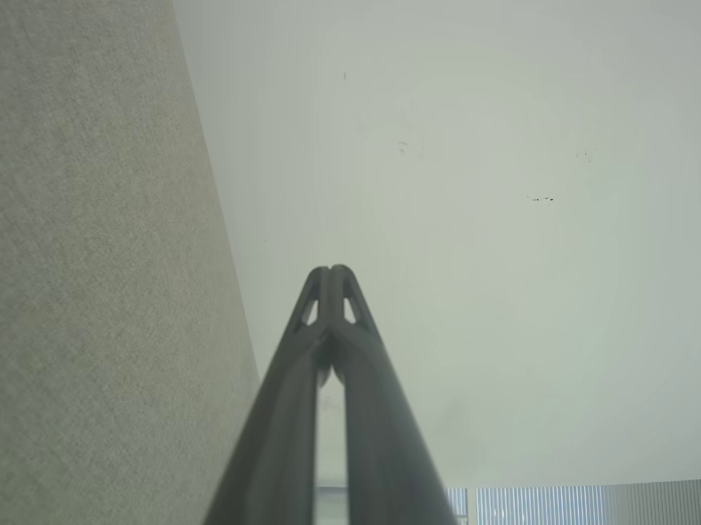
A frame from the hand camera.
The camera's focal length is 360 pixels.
What's the camera depth reading for pixel (76, 287)?
Answer:
17.6 centimetres
checking depth order, pixel (104, 348) or pixel (689, 154) nearer the camera?
Answer:
pixel (104, 348)
What's the depth to pixel (44, 45)?
Answer:
15.3 centimetres
How far away does pixel (293, 154) sit from the point where this was shot?
Answer:
56.7 centimetres
How far does pixel (668, 146) lie from the point of view of this shot?
Answer:
52.6 centimetres
